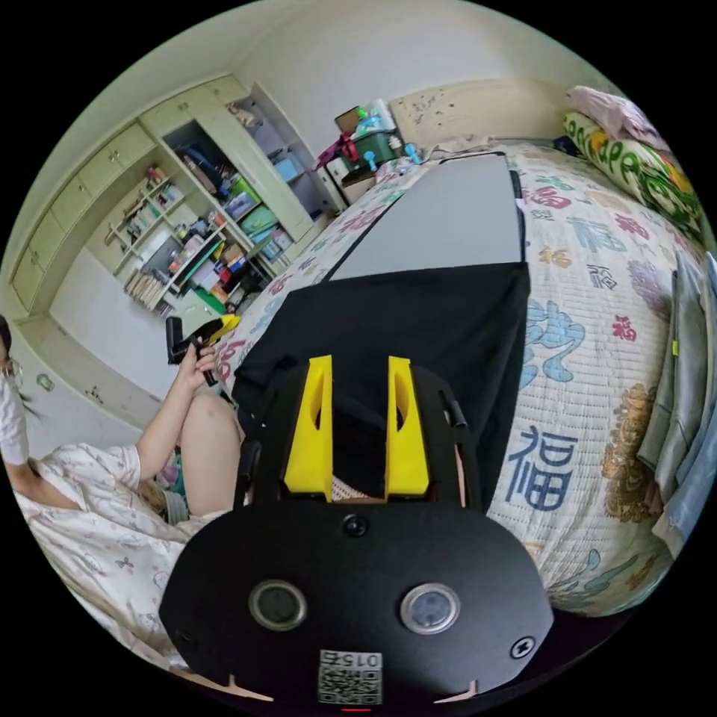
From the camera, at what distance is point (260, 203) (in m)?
2.613

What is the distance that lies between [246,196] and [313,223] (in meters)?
1.334

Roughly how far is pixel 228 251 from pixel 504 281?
3.686 meters

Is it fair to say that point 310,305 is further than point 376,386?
Yes

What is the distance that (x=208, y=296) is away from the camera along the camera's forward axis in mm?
2772

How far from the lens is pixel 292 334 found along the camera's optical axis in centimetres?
63.5

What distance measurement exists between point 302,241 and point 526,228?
378.4 centimetres

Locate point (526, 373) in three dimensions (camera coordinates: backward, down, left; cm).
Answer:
(-30.0, 1.2, -28.8)

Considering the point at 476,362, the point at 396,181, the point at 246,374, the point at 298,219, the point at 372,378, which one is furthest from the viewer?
the point at 298,219

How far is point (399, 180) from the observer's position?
52.02 inches

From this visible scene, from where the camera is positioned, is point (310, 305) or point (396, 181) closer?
point (310, 305)

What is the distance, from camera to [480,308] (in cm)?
35.5

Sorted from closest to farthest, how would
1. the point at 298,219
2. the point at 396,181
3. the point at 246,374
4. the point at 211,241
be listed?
the point at 246,374 → the point at 396,181 → the point at 211,241 → the point at 298,219

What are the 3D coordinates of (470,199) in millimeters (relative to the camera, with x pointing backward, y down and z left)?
(-644, -694, -462)

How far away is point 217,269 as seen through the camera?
2848 millimetres

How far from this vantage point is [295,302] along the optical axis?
73.2 cm

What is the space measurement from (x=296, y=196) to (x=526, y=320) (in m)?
4.156

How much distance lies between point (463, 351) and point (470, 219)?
56.8cm

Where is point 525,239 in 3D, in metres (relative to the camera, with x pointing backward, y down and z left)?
(-0.423, -0.358, -0.468)

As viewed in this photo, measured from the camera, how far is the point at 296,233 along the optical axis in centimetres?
321.5

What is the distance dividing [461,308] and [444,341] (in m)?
0.082

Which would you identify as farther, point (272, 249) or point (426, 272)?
point (272, 249)

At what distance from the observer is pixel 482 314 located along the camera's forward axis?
34.8 cm
